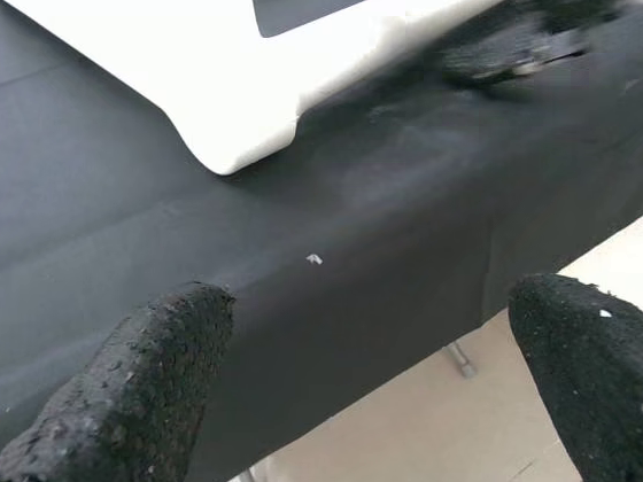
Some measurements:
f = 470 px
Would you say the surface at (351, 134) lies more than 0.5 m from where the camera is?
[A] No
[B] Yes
[A] No
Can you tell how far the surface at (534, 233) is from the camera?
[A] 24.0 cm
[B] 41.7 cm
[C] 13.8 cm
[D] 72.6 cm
[A] 24.0 cm
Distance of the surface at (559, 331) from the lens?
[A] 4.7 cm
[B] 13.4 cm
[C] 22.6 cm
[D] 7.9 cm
[D] 7.9 cm
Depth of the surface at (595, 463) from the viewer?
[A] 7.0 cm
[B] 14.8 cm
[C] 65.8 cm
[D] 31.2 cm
[A] 7.0 cm
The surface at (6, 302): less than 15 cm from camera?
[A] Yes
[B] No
[B] No
